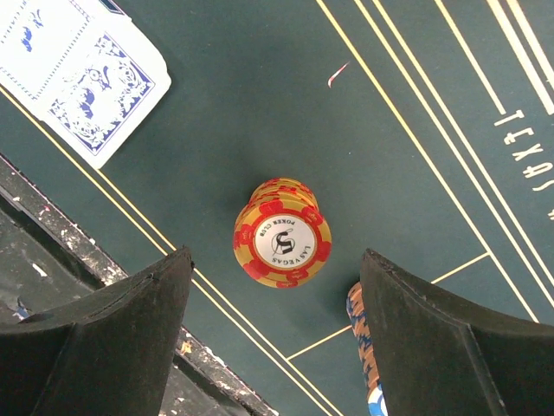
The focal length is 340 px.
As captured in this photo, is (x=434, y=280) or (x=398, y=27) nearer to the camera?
(x=398, y=27)

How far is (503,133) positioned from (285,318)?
16.5 centimetres

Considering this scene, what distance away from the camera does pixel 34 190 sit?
21.6 centimetres

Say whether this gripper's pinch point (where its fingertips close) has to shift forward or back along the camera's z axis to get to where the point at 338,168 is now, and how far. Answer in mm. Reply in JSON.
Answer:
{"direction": "forward", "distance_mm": 33}

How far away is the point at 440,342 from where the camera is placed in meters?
0.074

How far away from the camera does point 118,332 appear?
0.081 m

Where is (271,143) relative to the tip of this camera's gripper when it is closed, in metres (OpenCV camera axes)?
(-0.002, -0.056, 0.032)

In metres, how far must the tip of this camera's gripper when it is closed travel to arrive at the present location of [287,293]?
0.078

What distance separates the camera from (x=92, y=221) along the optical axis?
21.4cm

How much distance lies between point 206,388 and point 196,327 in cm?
7.4

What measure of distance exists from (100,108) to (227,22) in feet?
0.243

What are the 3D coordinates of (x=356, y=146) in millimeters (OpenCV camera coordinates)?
(41, -34, 177)

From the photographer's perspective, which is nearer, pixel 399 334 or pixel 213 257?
pixel 399 334

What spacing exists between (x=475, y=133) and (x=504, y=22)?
4.9 centimetres

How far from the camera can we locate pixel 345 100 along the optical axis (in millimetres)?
168

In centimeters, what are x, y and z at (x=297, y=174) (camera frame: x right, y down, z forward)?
(1.1, -2.0, 18.7)

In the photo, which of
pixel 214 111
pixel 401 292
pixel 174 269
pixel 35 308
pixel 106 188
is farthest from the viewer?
pixel 35 308

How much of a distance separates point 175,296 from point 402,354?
0.260 ft

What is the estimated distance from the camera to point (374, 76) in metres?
0.163

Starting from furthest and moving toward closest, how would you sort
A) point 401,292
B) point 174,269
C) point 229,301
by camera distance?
point 229,301 → point 174,269 → point 401,292

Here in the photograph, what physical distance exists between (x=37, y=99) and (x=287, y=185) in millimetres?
131

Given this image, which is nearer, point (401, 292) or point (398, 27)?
point (401, 292)

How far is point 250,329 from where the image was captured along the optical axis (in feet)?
0.770

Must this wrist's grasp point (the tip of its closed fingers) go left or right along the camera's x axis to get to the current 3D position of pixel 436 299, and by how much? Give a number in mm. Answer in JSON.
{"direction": "right", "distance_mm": 43}

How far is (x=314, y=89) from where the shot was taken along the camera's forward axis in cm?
16.8

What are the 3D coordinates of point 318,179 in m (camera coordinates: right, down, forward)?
(0.022, -0.017, 0.186)

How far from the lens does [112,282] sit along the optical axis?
0.799ft
